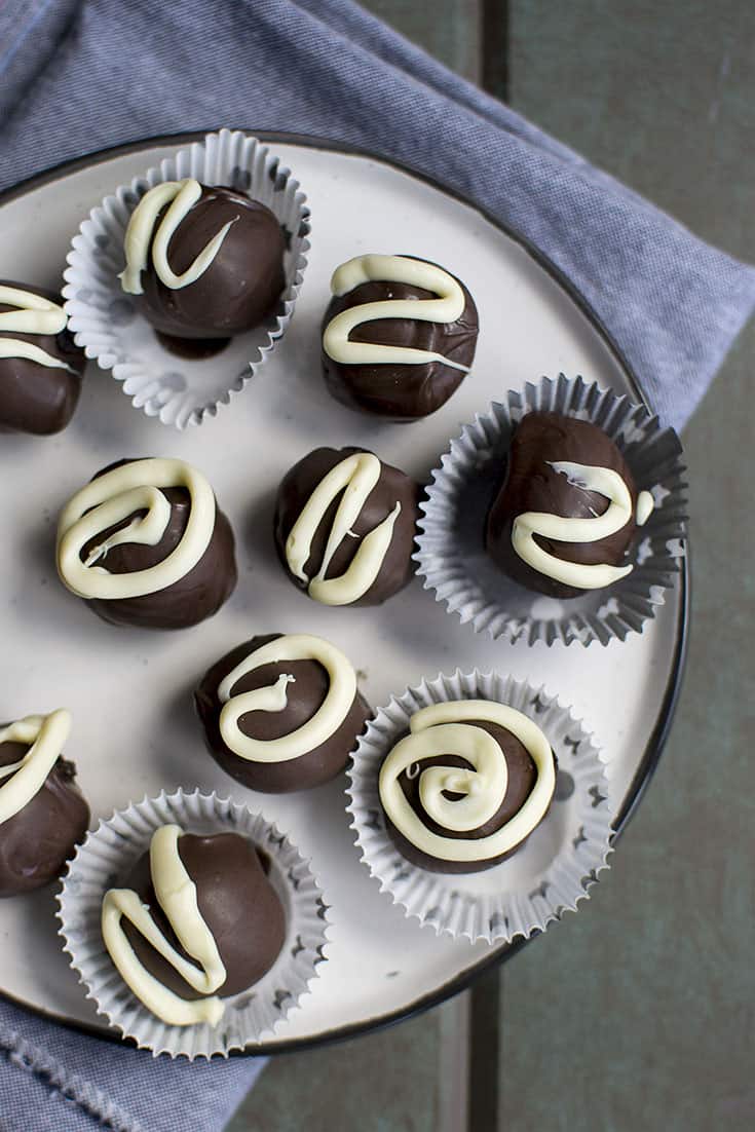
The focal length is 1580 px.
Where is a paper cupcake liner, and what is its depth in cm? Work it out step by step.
Location: (121, 316)
Edges: (128, 395), (251, 137)
Apparent span = √((251 − 128)² + (395 − 137)²) = 286 px
Actual span ≈ 5.2 cm
Distance = focal length × actual span / apparent span = 1580 × 5.2 / 286 = 28.7 cm
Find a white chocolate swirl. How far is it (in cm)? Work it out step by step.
Location: (184, 930)
Edges: (154, 832), (186, 1024)
Apparent span = √((186 − 154)² + (1024 − 832)²) = 195 px
Actual span ≈ 3.3 cm
Distance = focal length × actual span / apparent span = 1580 × 3.3 / 195 = 26.7 cm
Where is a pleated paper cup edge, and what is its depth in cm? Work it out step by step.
Location: (464, 468)
Edges: (502, 636), (584, 380)
Apparent span = √((584 − 502)² + (636 − 380)²) = 269 px
Actual span ≈ 4.8 cm
Distance = focal length × actual span / apparent span = 1580 × 4.8 / 269 = 28.2 cm
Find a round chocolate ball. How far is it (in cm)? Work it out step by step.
Location: (557, 498)
Edges: (548, 596), (564, 417)
Apparent span = √((564 − 548)² + (596 − 417)²) = 180 px
Actual span ≈ 3.1 cm
Distance = focal length × actual span / apparent span = 1580 × 3.1 / 180 = 27.2 cm
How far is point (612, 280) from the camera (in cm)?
30.4
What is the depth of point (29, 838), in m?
0.27
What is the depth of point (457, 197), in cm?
29.3
